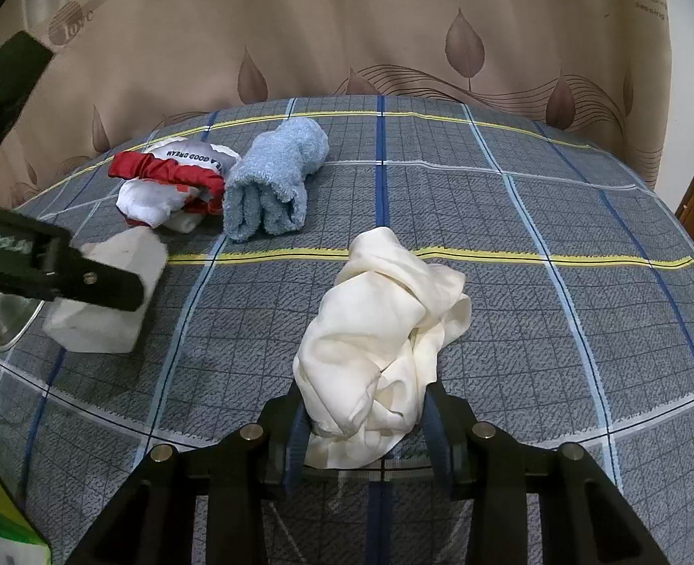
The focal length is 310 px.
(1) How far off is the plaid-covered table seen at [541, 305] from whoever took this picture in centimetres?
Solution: 14.0 centimetres
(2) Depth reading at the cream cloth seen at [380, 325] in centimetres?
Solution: 9.1 centimetres
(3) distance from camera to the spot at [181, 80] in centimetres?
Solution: 30.7 centimetres
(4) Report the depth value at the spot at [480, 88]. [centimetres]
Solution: 31.6 centimetres
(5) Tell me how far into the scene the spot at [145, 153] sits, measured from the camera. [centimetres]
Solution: 17.9 centimetres
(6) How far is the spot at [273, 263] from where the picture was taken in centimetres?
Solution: 17.1 centimetres
